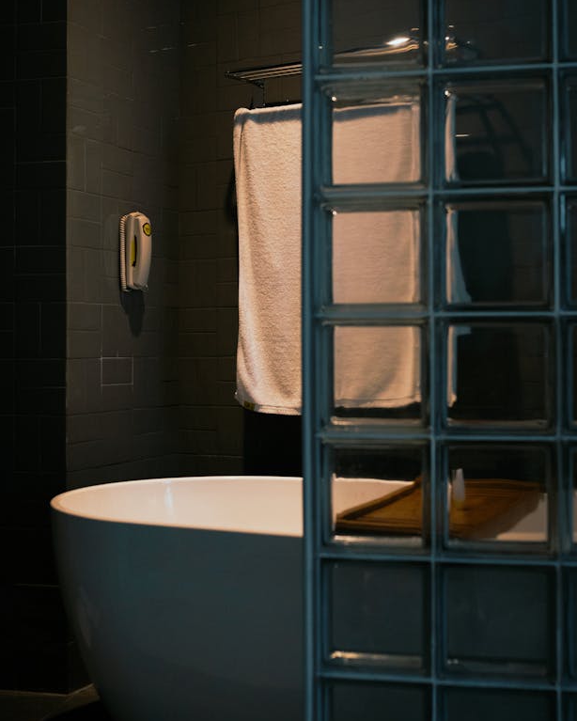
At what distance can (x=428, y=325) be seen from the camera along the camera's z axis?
162 cm

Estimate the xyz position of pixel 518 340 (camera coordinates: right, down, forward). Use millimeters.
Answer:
(336, -29, 1589)

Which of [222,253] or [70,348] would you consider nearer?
[70,348]

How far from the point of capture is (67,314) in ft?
11.3

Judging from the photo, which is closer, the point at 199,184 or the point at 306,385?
the point at 306,385

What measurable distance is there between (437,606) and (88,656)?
150 cm

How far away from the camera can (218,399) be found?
4104 mm

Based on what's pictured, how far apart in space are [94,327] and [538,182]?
7.44 feet

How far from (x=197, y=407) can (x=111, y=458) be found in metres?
0.53

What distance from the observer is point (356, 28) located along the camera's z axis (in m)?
1.64

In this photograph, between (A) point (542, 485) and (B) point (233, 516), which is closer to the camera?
(A) point (542, 485)

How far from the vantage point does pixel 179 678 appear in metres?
2.70

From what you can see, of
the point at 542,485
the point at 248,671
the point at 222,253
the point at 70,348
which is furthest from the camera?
the point at 222,253

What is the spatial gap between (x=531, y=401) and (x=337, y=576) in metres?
0.40

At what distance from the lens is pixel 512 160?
1.59 metres

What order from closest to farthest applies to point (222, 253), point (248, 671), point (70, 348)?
point (248, 671) < point (70, 348) < point (222, 253)

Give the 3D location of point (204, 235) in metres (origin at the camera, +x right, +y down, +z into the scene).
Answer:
(-0.32, -0.47, 4.12)

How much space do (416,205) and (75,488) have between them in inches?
85.6

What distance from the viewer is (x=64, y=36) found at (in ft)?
11.4

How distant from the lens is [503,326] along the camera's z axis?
5.23 feet

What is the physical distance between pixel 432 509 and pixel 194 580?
118 centimetres

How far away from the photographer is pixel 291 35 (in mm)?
3950

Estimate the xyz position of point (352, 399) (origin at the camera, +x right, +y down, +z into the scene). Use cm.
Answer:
(10, 6, 166)
